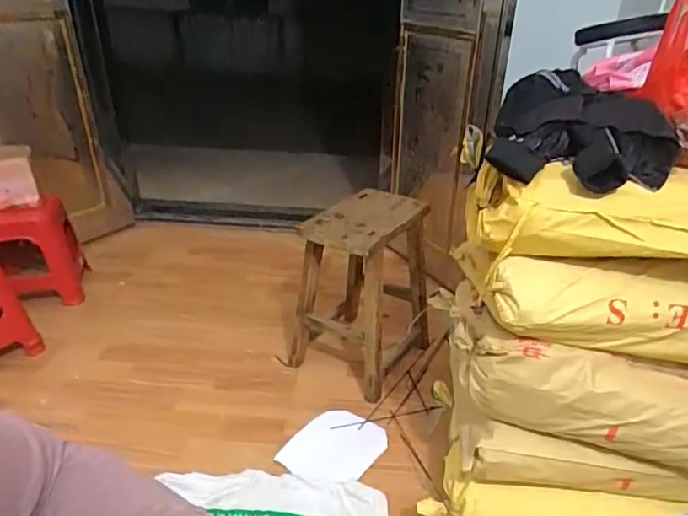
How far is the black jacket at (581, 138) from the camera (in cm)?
94.1
